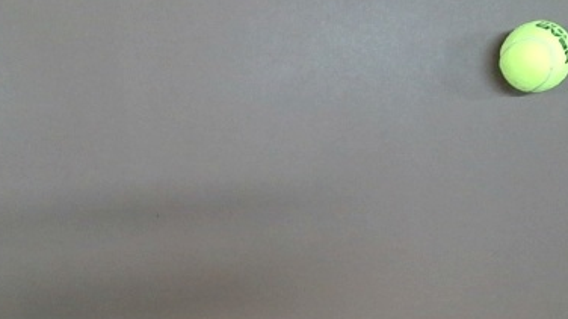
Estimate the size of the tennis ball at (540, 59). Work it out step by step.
True size ≈ 6.6 cm
Opposite edges: (512, 31), (561, 80)
Size in pixels = √((561 − 512)² + (80 − 31)²) = 69 px
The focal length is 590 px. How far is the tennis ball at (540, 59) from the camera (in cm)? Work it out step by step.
Depth = focal length × true size ÷ size in pixels = 590 × 6.6 ÷ 69 = 56.4 cm
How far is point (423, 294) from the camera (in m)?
0.642
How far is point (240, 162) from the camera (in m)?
0.620
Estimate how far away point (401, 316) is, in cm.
64.8
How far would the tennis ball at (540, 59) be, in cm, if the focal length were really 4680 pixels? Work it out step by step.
Depth = focal length × true size ÷ size in pixels = 4680 × 6.6 ÷ 69 = 447.7 cm
